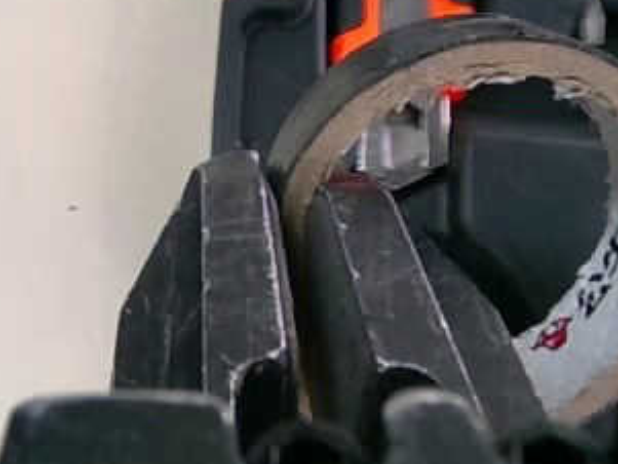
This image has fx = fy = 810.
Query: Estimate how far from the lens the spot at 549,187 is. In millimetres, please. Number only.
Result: 161
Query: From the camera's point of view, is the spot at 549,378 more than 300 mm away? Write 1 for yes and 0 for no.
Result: 0
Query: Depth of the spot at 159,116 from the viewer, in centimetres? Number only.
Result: 18.0
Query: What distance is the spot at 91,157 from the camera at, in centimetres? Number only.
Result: 17.7
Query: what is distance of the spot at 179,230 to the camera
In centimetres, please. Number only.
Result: 8.4
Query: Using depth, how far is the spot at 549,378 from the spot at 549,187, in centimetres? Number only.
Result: 3.7
